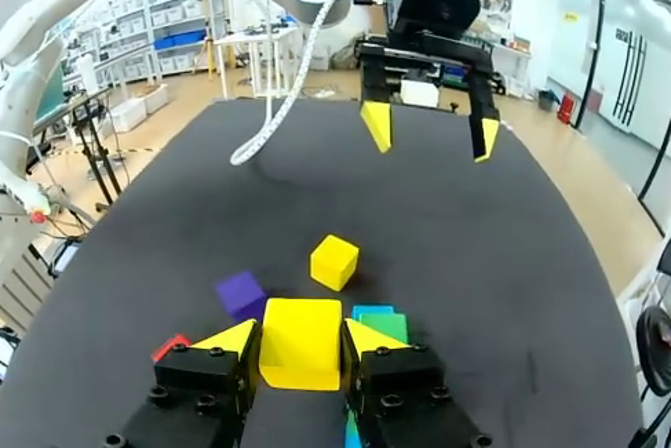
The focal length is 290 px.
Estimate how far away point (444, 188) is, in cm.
35.3
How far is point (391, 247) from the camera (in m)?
0.283
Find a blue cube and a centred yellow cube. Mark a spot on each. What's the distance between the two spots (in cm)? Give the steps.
Blue cube: pixel (241, 295), depth ≈ 20.9 cm
Centred yellow cube: pixel (334, 258), depth ≈ 23.6 cm
Offset across the image ≈ 7.5 cm
Depth offset = 23.6 − 20.9 = 2.7 cm
Distance = √(offset across the image² + depth offset²) = √(7.5² + 2.7²) = 8.0 cm
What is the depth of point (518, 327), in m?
0.202
